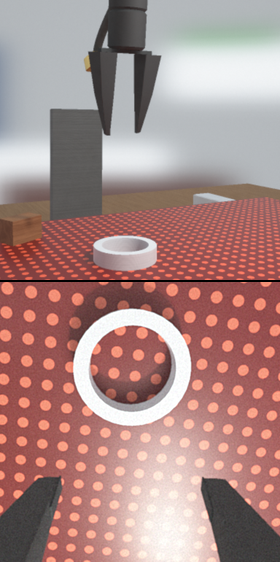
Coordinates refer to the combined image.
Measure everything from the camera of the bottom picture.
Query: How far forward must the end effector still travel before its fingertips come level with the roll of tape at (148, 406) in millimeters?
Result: ~178 mm
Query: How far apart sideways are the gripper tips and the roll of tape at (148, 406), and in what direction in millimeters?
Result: right: 15 mm
